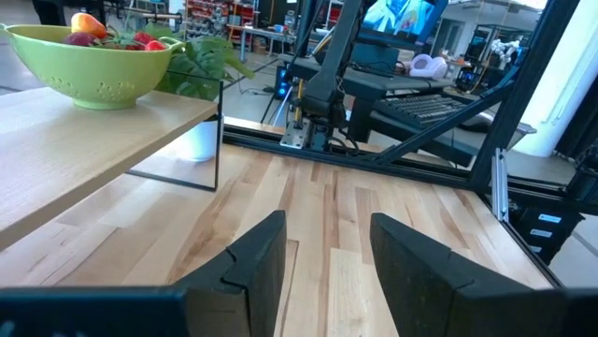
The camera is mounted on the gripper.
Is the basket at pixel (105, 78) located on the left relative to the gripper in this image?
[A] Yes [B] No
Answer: A
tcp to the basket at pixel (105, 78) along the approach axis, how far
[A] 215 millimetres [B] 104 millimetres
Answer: A
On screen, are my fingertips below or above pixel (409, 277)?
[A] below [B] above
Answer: B
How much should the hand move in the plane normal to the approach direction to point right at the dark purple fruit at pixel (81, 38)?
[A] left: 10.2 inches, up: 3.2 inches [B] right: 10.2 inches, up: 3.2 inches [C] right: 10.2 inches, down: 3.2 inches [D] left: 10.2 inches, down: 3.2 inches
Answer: A
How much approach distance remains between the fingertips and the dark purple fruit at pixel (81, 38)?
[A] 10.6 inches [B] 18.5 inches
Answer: A
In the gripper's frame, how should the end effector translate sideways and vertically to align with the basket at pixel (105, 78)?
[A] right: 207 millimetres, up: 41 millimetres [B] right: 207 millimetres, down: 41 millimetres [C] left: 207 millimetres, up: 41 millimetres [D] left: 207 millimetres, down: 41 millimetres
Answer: C
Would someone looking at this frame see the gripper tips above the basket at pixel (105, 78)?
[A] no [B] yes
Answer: A
